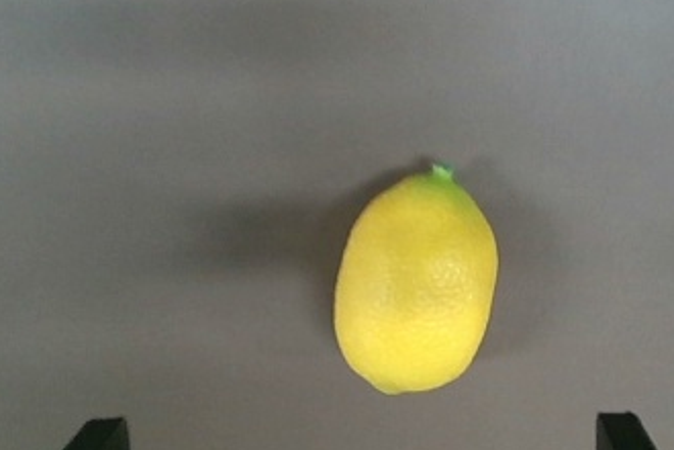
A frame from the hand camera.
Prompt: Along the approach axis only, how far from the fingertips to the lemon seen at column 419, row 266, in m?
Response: 0.115 m

